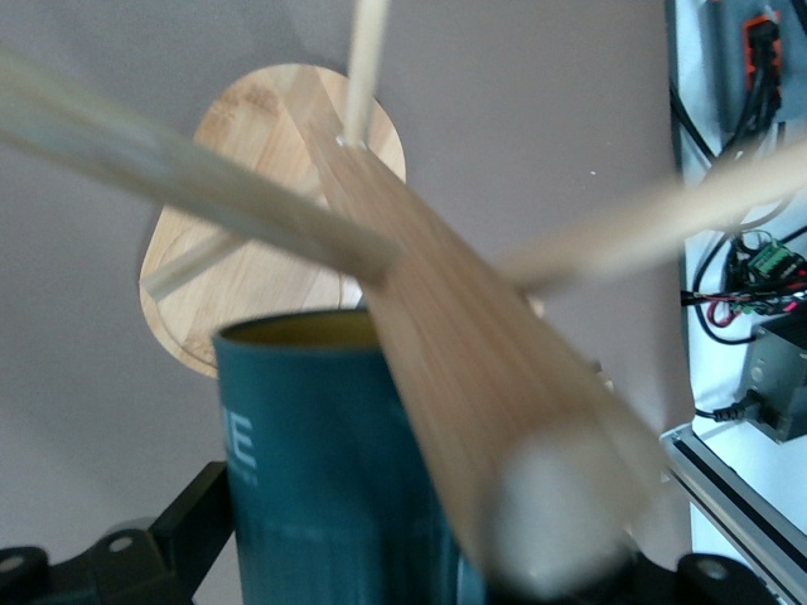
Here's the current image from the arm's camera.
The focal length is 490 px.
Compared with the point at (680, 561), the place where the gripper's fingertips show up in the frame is higher.
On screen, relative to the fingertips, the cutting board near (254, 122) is higher.
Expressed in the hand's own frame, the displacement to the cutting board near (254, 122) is 0.079 meters to the left, 0.159 meters up and 0.132 meters forward.
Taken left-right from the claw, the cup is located 0.004 meters to the left.
